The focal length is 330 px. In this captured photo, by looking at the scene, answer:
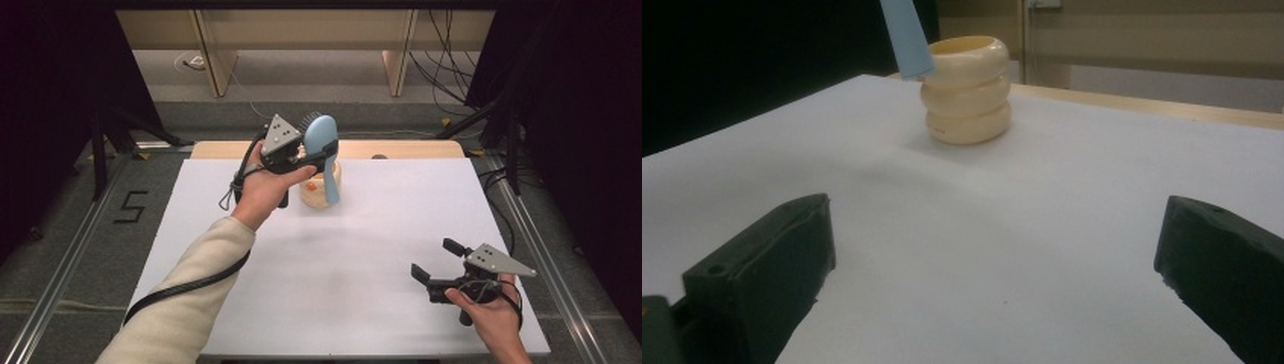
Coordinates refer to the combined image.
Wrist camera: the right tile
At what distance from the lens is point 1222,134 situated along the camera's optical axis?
0.33 metres

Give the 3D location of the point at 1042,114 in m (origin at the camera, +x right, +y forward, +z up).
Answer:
(0.101, 0.416, 0.085)

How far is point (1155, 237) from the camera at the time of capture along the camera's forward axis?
0.23 metres

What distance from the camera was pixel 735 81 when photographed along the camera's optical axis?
0.54 metres

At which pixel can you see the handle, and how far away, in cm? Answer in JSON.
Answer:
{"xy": [904, 35], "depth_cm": 25.5}

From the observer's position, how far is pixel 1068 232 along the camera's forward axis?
0.24 metres

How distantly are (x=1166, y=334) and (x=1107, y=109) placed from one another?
298 millimetres

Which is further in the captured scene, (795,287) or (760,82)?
(760,82)

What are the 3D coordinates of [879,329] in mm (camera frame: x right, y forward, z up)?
(-50, 197, -89)

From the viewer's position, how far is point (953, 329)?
0.19 metres

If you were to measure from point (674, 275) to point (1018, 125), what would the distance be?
356 mm

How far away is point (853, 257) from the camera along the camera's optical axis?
0.820 ft

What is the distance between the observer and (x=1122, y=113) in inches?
15.47

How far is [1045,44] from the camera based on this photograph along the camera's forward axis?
1.66 m

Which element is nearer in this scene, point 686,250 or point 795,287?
point 795,287

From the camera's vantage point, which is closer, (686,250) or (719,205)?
(686,250)

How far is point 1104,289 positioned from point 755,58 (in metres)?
0.62

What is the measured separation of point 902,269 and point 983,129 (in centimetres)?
18.4
